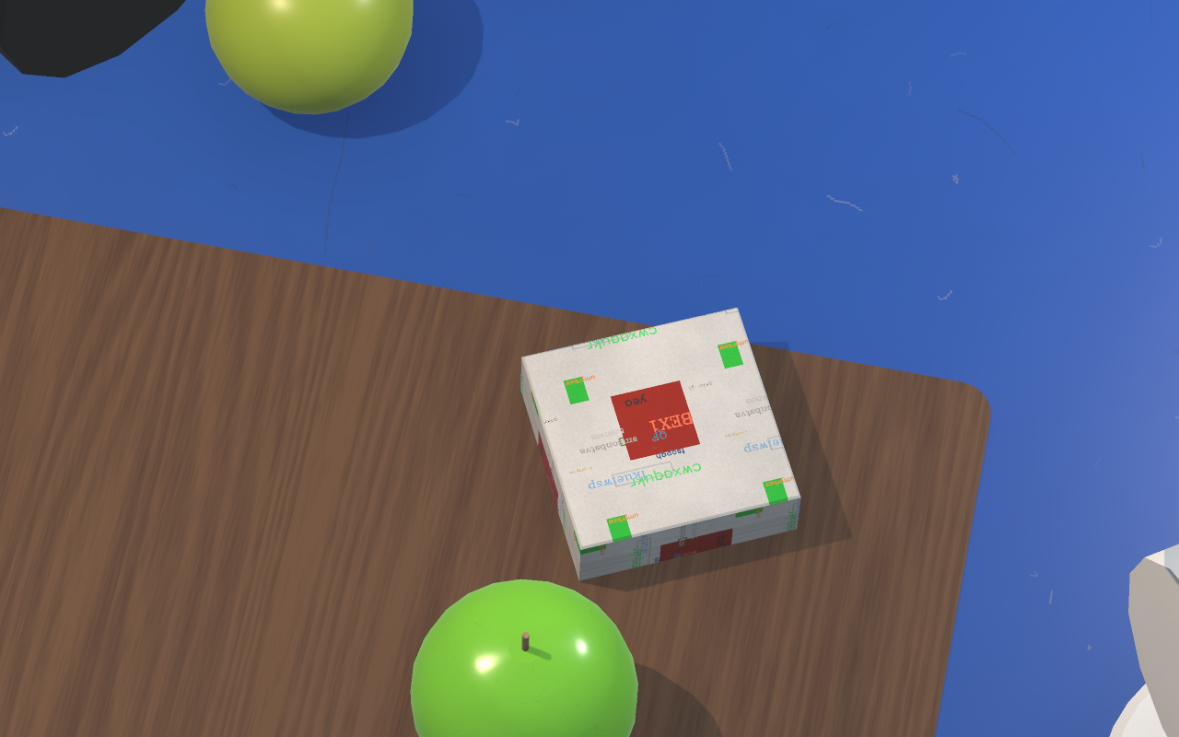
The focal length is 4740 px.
The distance between the camera and point x=303, y=52 comes out to 1.74 m.
In this image, the depth of the box at x=659, y=443 is roughly 1.70 m.
Relative to the camera, point x=587, y=362 sits at a depth of 1.71 m.
As far as I can tell, point x=968, y=307 is 1.76 m from the camera.
